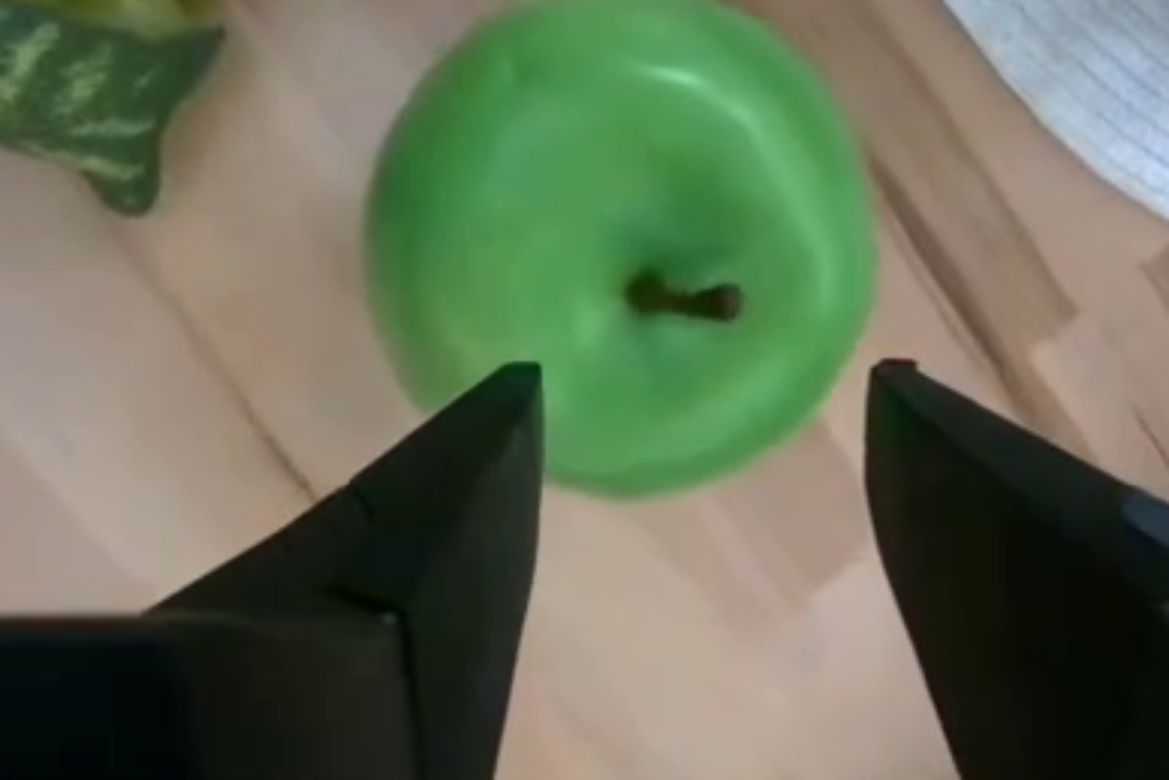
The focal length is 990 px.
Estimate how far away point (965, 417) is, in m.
0.089
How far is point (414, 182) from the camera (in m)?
0.139
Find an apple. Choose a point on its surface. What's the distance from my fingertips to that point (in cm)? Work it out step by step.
Where the fingertips would meet: pixel (729, 414), depth ≈ 10.9 cm
Apple: pixel (622, 224), depth ≈ 13.5 cm
Forward = object depth - fingertip depth = 13.5 - 10.9 = 2.6 cm
Right of the fingertips ≈ -1.2 cm
Down from the fingertips ≈ -2.2 cm
Distance = √(forward² + right² + down²) = √(2.6² + (-1.2)² + (-2.2)²) = 3.6 cm
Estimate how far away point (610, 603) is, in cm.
20.8
